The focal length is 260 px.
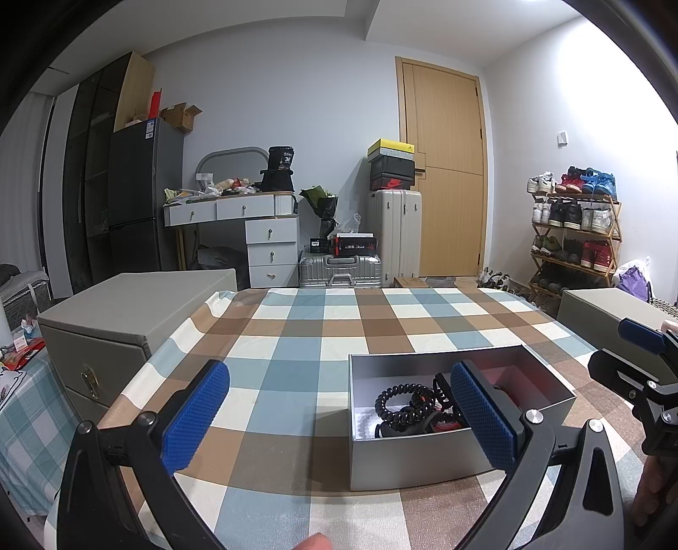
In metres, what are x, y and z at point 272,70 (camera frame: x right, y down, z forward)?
(-0.586, -1.919, 1.617)

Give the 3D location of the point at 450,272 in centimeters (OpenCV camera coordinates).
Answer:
(106.9, -16.6, 236.6)

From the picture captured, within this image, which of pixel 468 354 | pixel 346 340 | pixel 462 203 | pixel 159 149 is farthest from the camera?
pixel 462 203

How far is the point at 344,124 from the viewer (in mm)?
1853

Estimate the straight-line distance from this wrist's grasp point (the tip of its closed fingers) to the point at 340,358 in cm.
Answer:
20.5

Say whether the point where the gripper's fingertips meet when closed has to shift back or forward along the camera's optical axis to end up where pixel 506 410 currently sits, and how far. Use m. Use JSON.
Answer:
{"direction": "back", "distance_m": 0.065}

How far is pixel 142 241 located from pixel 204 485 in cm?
195.7

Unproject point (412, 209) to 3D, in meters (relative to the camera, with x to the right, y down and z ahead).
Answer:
(0.479, -0.528, 1.625)

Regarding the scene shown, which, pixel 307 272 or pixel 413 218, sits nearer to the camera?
pixel 307 272

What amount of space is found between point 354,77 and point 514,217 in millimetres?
1878

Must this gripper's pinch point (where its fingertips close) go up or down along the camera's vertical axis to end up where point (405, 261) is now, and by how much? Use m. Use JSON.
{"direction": "up", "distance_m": 0.223}

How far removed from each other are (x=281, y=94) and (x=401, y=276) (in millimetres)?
1812

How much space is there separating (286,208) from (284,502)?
1681mm

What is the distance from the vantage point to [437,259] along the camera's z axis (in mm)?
2316

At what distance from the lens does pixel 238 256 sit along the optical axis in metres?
1.878

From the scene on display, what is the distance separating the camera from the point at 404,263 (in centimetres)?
172.9

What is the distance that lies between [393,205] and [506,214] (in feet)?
4.156

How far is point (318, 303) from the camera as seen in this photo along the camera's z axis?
511 mm

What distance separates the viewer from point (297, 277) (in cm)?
175.1

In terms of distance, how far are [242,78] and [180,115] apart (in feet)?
2.072

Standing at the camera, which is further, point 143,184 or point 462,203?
point 462,203

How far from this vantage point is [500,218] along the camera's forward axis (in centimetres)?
208.9

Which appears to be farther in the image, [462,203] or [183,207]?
[462,203]

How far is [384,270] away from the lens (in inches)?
67.74

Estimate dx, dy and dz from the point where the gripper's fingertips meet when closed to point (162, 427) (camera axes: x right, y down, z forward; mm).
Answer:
(-52, 6, -75)

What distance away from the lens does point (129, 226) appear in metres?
1.431

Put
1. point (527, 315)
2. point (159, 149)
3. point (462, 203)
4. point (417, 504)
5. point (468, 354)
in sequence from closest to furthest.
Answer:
point (417, 504), point (468, 354), point (527, 315), point (159, 149), point (462, 203)
